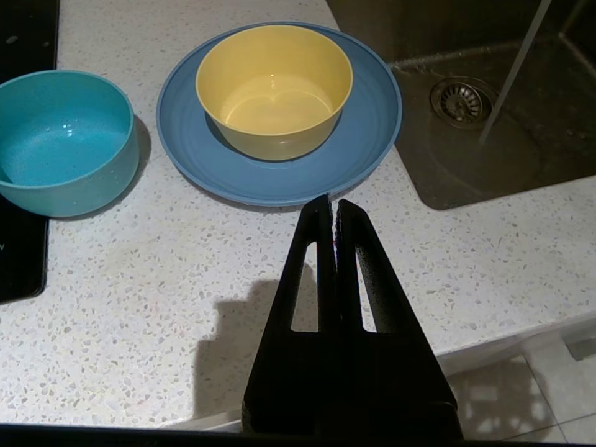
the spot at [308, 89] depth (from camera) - 37.6 centimetres
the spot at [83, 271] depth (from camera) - 30.3 centimetres
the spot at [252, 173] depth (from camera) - 33.9 centimetres
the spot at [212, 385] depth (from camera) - 26.0 centimetres
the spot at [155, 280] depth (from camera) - 29.9 centimetres
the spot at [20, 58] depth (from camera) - 40.6 centimetres
